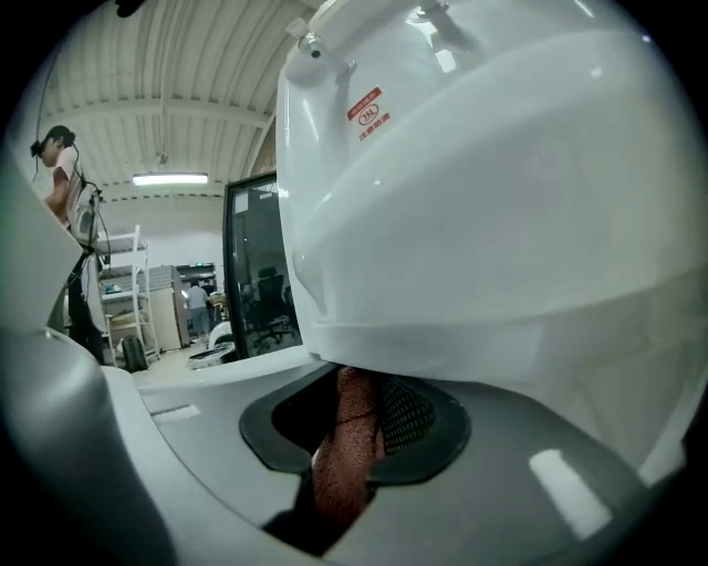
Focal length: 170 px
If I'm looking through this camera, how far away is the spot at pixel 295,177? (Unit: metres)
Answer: Approximately 0.133 m.
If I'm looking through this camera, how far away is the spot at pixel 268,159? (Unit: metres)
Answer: Approximately 1.473 m.
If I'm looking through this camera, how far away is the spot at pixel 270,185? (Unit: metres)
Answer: Approximately 0.671 m.
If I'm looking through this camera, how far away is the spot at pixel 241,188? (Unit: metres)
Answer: Approximately 0.647 m.
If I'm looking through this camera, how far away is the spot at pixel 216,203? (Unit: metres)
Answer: Approximately 2.795 m.
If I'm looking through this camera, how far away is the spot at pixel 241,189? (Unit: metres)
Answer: Approximately 0.648 m.
